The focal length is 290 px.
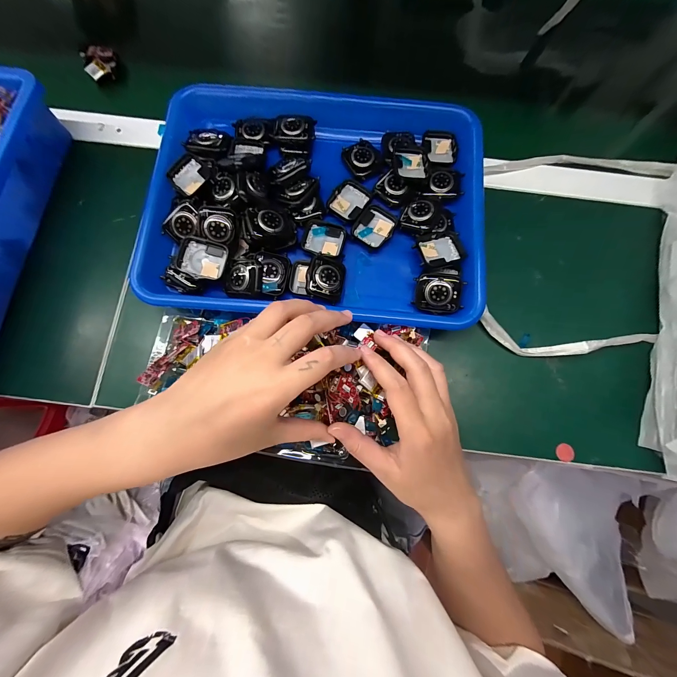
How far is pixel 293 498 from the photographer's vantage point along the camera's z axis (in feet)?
1.069

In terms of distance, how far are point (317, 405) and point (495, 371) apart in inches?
7.42

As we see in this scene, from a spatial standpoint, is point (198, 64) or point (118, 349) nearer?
point (118, 349)

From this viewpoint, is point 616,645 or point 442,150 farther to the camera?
point 616,645

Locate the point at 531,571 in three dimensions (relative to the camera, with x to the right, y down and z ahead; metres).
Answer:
(0.367, 0.442, 0.545)

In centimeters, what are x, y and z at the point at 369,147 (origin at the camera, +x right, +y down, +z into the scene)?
(3.3, -20.5, 30.9)

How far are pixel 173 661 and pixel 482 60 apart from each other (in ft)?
3.535

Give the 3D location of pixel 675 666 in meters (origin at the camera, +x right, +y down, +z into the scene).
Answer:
(0.540, 0.526, 0.460)

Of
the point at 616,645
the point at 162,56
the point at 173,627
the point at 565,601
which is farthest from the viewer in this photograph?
the point at 162,56

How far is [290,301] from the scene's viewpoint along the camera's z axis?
0.206 metres

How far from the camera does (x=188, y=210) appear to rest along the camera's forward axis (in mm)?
272

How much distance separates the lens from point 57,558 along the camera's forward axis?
0.223 metres

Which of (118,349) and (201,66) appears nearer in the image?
(118,349)

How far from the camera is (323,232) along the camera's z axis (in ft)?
0.965

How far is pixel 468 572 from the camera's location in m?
0.235

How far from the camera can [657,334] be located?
0.969ft

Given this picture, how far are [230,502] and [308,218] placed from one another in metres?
0.339

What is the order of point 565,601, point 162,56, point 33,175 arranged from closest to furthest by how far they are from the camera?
point 33,175 → point 565,601 → point 162,56

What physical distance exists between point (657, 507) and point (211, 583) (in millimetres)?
844

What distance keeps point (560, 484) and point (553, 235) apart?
48.0cm

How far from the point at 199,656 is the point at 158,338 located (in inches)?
9.25

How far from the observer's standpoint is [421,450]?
0.209 metres

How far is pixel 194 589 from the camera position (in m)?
0.201
